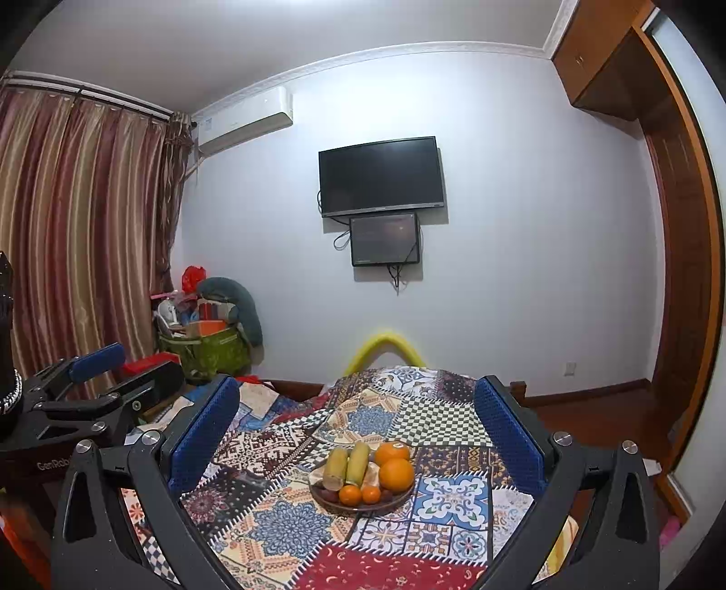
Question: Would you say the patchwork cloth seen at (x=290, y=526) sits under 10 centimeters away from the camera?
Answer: no

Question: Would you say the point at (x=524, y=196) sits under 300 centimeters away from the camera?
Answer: yes

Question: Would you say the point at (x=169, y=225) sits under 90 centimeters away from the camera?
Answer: no

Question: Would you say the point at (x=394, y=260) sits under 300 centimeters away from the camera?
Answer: yes

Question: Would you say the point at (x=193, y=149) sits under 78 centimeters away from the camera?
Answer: no

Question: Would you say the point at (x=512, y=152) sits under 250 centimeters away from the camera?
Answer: yes

